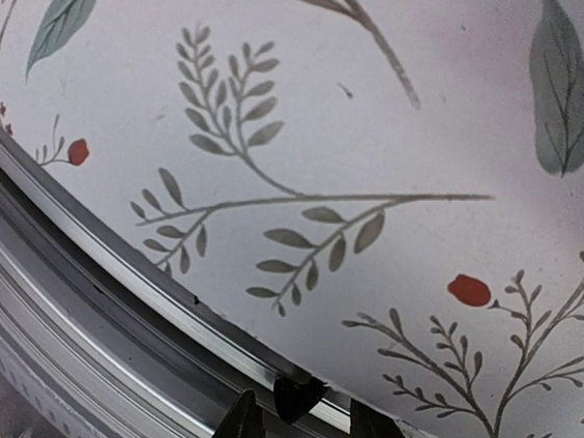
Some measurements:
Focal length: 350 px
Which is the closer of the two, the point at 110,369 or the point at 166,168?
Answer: point at 166,168
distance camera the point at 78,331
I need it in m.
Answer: 0.10
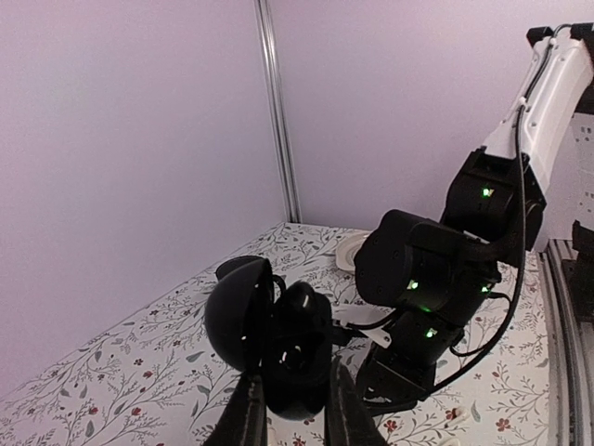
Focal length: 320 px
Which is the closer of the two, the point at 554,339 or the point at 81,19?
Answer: point at 554,339
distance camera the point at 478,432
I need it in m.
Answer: 0.25
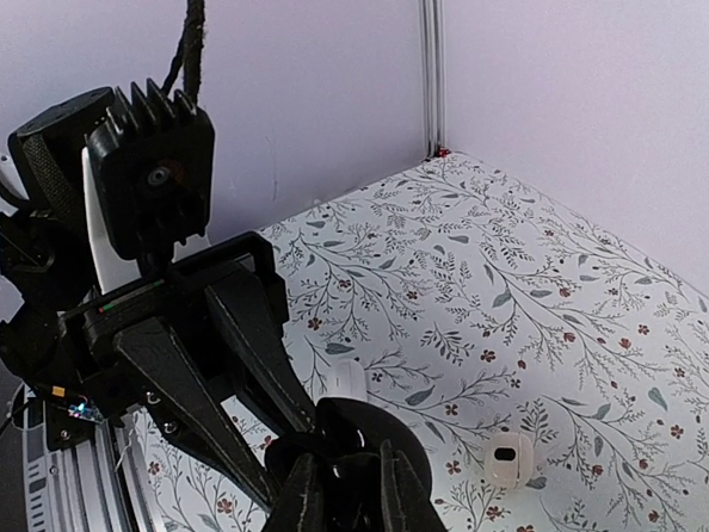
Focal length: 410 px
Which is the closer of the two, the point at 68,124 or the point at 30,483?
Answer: point at 68,124
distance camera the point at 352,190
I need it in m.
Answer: 0.81
